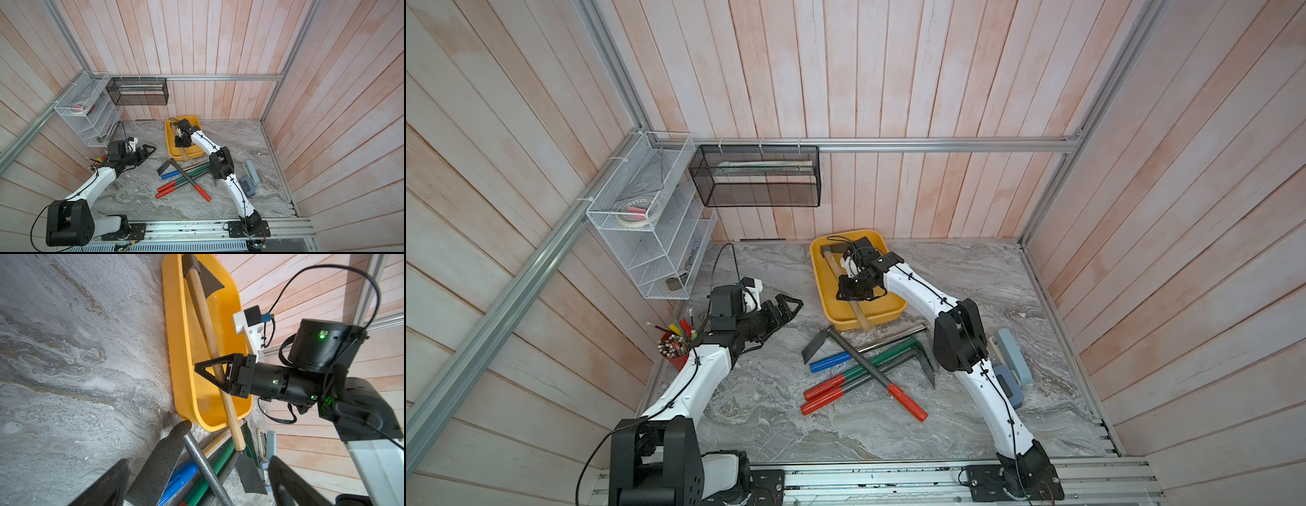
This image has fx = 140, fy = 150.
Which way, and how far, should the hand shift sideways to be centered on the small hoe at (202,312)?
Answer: 0.7 centimetres right.
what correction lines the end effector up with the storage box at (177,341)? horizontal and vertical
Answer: 3.6 centimetres left, 3.8 centimetres up.
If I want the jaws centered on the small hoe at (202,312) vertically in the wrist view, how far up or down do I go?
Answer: 7.9 centimetres up.
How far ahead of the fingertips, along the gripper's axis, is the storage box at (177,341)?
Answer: ~18.9 centimetres.
